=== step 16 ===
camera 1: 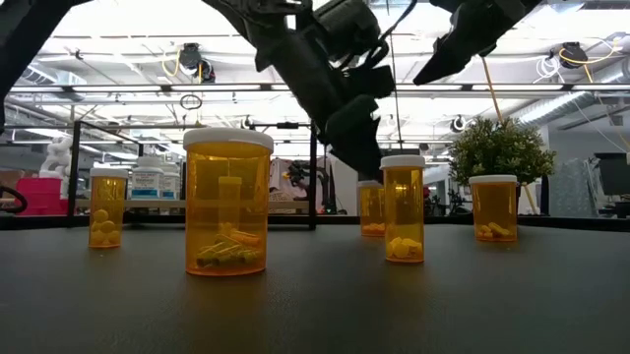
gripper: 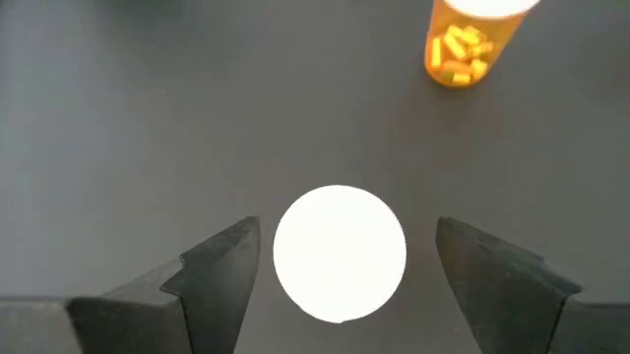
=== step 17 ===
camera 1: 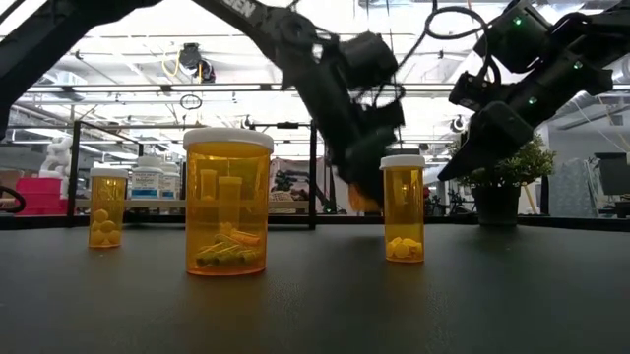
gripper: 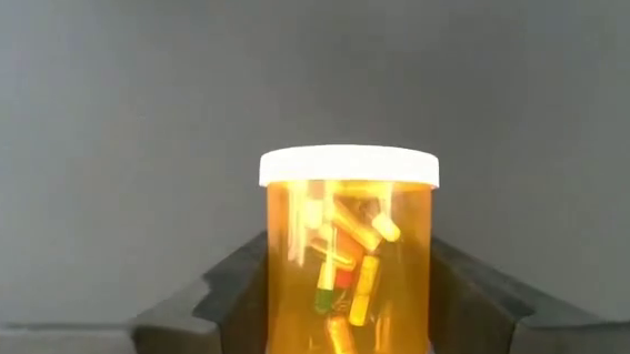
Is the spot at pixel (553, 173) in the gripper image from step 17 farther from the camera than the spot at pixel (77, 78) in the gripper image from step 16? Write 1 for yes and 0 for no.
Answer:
0
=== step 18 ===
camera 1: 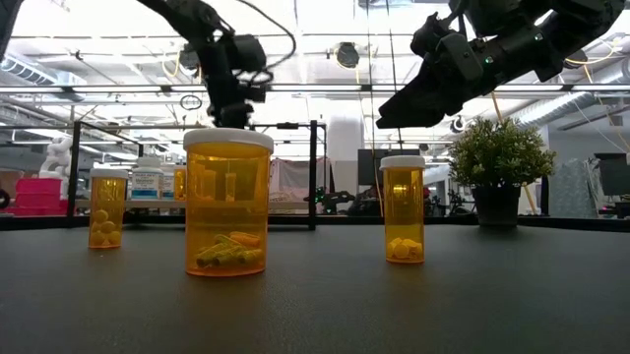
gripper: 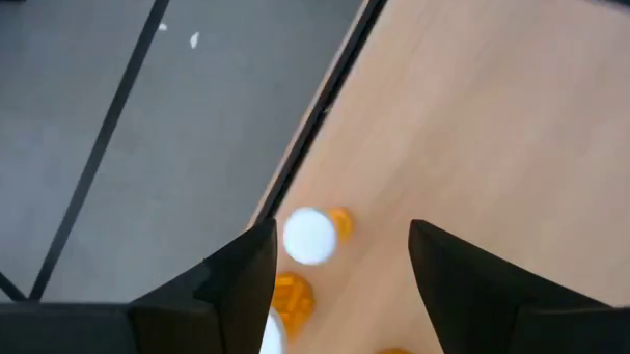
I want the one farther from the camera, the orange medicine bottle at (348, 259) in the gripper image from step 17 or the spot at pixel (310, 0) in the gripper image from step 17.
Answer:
The spot at pixel (310, 0) in the gripper image from step 17
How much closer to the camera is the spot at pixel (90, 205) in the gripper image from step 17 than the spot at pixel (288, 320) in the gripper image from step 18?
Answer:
4.5 centimeters
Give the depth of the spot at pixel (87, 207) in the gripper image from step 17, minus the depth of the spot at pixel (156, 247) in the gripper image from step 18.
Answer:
-119.7 centimeters
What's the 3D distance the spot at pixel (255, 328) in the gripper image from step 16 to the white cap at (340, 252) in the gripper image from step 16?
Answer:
9.2 centimeters
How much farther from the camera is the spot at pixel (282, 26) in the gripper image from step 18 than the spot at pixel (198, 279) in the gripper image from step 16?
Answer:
115.2 centimeters
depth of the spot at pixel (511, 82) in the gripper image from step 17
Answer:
14.4 centimeters
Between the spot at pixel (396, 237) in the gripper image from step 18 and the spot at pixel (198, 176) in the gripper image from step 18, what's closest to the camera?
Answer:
The spot at pixel (396, 237) in the gripper image from step 18
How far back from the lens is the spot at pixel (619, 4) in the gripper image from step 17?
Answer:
14.4 centimeters
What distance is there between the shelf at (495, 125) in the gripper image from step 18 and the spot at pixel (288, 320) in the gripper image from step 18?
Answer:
16.6 centimeters
